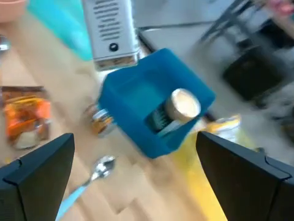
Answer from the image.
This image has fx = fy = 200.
(1) how far ahead along the gripper direction is the spoon at column 99, row 169
Solution: 177 mm.
(2) Is the spoon at column 99, row 169 to the gripper's left or to its right?
Solution: Left.
(3) in my own camera frame should I move up or down so I'm pointing straight at the spoon at column 99, row 169
Solution: Down.
